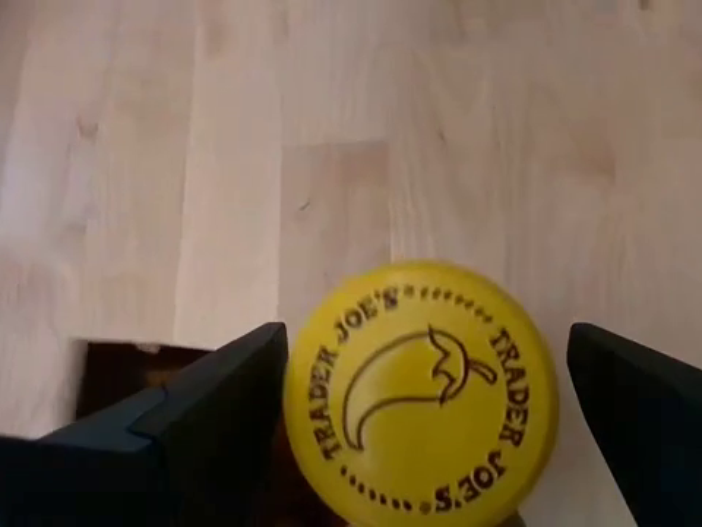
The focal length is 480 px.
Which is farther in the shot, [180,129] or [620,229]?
[180,129]

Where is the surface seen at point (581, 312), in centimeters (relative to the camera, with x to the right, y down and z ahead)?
(8.9, 1.9, 17.6)

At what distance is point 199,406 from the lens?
0.069m

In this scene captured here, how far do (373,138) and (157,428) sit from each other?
0.552ft

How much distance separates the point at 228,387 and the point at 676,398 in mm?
70

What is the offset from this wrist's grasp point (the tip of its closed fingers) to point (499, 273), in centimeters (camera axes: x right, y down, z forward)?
(4.1, -1.6, 7.7)

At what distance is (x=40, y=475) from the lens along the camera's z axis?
0.138 feet

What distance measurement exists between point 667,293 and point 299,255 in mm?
146

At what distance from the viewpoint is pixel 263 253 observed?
0.206m

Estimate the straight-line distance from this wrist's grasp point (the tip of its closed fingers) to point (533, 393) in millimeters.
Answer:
35

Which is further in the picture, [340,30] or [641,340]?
[340,30]

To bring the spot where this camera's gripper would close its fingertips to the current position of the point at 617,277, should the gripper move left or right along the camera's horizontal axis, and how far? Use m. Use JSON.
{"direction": "right", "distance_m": 0.086}

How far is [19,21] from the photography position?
260 millimetres

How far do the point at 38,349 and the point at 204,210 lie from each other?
0.095m

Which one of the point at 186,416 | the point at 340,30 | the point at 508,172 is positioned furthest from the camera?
the point at 340,30

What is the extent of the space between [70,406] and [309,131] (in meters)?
0.156

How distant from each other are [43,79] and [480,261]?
0.769 ft

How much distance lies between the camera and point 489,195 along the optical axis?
19.3 centimetres

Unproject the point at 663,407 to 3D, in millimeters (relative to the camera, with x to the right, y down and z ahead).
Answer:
(50, 23, 71)

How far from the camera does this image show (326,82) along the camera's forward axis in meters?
0.218

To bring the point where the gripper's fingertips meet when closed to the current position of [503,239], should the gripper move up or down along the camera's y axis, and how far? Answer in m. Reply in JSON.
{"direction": "up", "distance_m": 0.030}

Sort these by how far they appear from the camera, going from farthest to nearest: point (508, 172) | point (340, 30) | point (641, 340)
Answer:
point (340, 30) > point (508, 172) > point (641, 340)

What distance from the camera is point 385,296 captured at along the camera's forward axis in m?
0.084

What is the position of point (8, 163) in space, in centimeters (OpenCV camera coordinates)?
(-16.7, -4.9, 24.2)

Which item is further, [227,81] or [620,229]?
[227,81]

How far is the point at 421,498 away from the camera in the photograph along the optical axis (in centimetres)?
7.4

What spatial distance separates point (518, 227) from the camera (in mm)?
187
